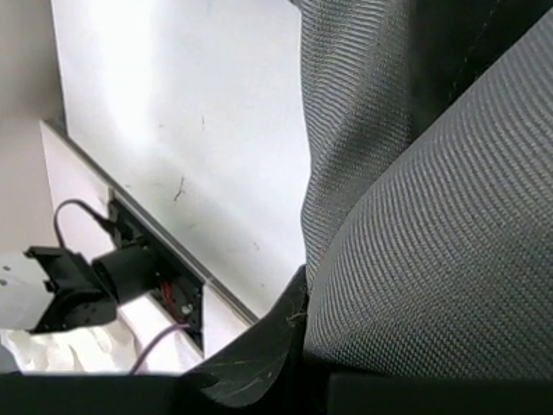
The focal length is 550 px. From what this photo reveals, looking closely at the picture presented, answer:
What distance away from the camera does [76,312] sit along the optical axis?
1.920ft

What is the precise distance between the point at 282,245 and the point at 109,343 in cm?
45.7

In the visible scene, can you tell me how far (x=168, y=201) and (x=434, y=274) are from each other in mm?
552

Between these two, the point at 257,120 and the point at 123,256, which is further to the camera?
the point at 123,256

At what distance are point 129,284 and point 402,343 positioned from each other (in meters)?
0.59

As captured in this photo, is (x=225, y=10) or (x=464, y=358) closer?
(x=464, y=358)

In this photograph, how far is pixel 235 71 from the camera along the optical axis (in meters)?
0.44

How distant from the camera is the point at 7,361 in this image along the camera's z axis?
3.008 feet

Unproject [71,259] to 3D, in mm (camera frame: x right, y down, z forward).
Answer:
(-212, 54, 605)

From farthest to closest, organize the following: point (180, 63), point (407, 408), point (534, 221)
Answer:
point (180, 63), point (534, 221), point (407, 408)

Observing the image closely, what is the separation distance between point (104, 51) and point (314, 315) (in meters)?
0.58

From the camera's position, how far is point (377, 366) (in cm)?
8.0

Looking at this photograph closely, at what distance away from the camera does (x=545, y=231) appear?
69mm

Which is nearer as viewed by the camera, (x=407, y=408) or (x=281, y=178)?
(x=407, y=408)

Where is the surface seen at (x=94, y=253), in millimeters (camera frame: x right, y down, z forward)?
(-260, 66, 830)

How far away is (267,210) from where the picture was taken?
0.47 m

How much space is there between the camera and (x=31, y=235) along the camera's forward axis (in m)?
0.91

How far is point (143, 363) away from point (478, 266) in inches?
32.55

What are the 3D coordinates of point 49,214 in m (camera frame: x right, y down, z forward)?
(-0.354, 0.011, 0.915)

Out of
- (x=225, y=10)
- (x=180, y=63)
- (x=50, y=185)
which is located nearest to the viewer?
(x=225, y=10)

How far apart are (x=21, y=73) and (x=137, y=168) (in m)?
0.25

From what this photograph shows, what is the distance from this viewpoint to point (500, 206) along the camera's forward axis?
7.3cm

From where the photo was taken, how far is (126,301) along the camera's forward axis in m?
0.64
